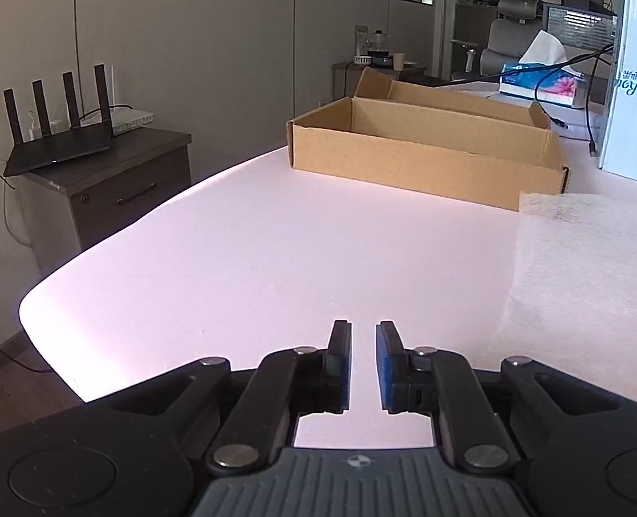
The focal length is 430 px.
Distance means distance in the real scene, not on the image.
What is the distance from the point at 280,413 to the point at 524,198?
347mm

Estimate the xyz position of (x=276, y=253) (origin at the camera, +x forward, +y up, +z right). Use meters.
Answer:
(0.303, 0.003, -0.030)

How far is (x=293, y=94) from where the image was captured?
218.7 centimetres

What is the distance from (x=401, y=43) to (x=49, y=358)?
363.4cm

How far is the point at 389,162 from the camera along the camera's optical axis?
394mm

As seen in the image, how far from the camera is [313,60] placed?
2237 mm

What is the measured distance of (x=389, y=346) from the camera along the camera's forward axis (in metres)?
0.114

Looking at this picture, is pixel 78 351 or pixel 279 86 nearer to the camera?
pixel 78 351

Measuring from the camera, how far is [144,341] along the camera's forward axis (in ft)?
0.741

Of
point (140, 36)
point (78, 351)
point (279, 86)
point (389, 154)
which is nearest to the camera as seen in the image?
point (78, 351)

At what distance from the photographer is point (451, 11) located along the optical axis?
354.1 cm

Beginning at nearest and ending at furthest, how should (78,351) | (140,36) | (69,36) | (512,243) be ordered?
1. (78,351)
2. (512,243)
3. (69,36)
4. (140,36)

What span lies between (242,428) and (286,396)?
0.54 inches

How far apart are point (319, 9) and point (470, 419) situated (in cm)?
248.3

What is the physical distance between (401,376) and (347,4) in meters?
2.748

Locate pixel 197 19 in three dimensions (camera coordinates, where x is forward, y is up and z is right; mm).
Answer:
(1450, 928, -501)

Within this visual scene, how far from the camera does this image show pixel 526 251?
0.301 meters

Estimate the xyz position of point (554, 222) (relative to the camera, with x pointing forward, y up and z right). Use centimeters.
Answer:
(34.3, 3.1, 21.2)

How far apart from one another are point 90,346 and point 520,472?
231 mm

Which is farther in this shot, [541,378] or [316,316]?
[316,316]

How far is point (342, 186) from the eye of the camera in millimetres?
407

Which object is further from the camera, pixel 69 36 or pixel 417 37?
pixel 417 37

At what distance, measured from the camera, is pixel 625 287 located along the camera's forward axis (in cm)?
25.5
